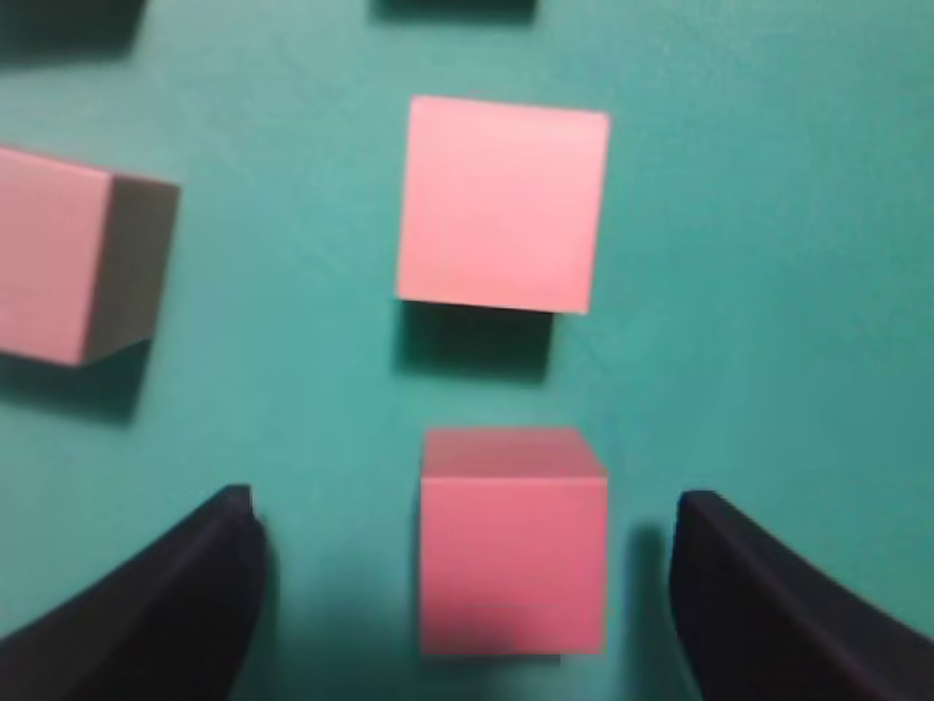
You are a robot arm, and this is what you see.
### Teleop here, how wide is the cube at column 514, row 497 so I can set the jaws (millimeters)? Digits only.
29

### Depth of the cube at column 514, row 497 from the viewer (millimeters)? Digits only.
112

